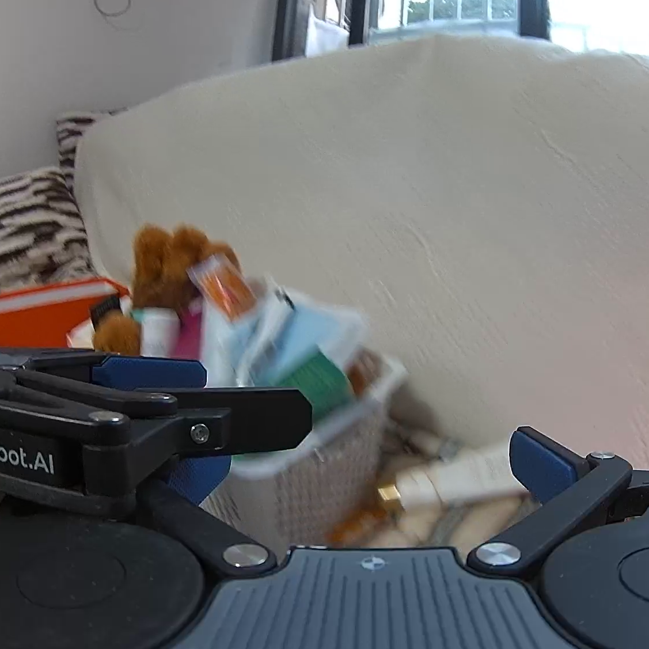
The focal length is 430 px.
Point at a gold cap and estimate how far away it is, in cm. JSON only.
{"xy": [390, 497], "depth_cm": 41.1}
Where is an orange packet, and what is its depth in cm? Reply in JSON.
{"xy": [223, 291], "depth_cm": 37.1}
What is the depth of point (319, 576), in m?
0.051
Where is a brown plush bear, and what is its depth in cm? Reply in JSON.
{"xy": [159, 276], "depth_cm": 43.1}
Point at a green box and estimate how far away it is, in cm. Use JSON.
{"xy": [321, 383], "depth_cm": 30.9}
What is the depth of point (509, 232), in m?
0.420
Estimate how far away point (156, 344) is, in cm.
35.3
